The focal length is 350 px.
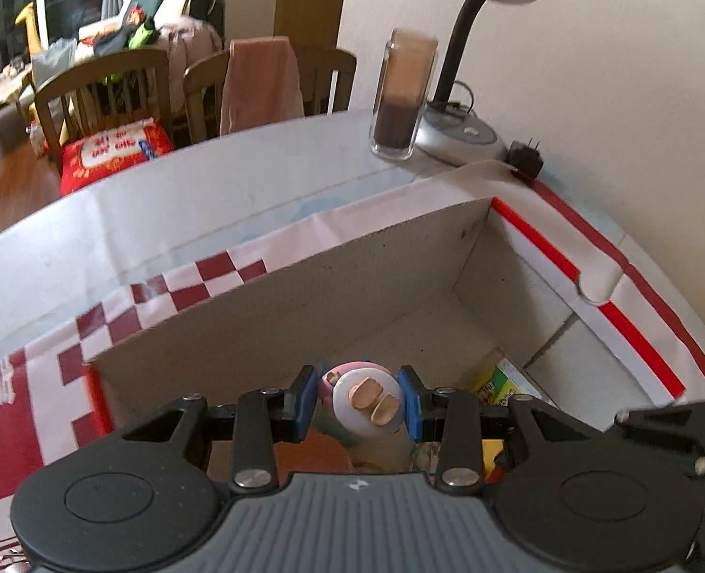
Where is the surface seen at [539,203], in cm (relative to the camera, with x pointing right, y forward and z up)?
(26.9, 44.9, 12.0)

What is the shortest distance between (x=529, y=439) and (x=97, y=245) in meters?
0.39

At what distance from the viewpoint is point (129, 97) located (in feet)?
3.77

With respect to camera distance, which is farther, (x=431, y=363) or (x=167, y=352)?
(x=431, y=363)

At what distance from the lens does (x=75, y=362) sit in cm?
22.1

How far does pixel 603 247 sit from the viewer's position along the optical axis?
0.41m

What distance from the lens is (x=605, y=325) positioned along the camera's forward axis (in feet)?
0.62

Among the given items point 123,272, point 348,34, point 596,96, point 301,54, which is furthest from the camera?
point 348,34

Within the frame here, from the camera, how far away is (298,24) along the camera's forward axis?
162.8cm

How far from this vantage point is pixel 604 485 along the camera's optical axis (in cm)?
4.7

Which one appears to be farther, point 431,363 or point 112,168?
point 112,168

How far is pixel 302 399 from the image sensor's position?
107 mm

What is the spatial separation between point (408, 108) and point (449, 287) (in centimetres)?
24.5

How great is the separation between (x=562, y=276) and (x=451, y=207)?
3.55 inches

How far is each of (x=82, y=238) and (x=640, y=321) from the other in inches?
26.32

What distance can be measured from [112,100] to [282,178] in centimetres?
135.4

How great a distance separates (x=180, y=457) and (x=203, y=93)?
0.84m

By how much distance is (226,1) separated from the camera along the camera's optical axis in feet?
4.16

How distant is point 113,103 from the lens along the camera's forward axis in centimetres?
110.8

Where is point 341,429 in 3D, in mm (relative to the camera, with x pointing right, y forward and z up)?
(-7, 207, -88)

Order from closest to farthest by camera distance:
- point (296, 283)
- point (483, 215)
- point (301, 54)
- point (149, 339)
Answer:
point (149, 339)
point (296, 283)
point (483, 215)
point (301, 54)

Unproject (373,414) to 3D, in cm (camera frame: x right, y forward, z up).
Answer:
(0.8, 12.3, -4.7)

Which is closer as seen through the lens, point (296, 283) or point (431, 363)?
point (296, 283)
